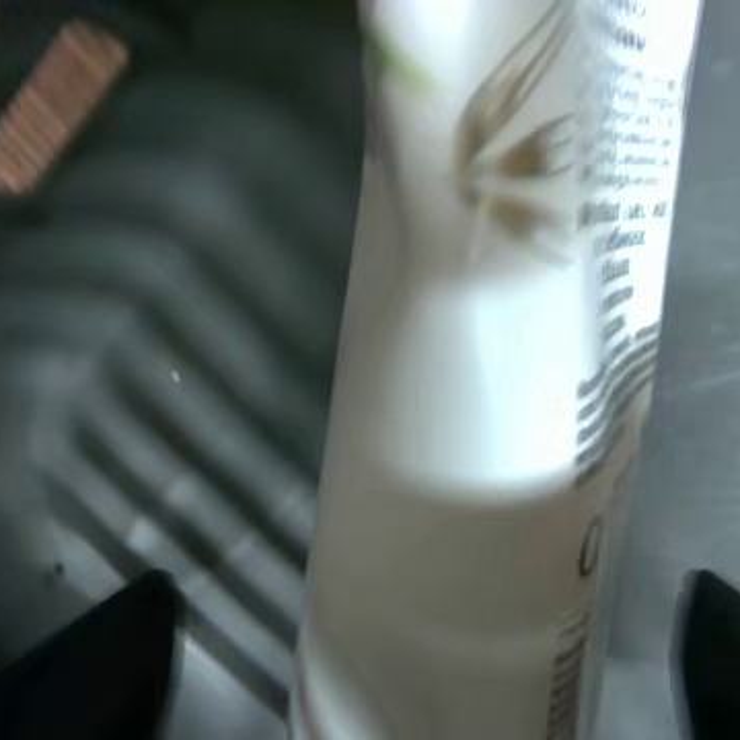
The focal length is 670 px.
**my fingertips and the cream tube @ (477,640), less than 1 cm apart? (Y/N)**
N

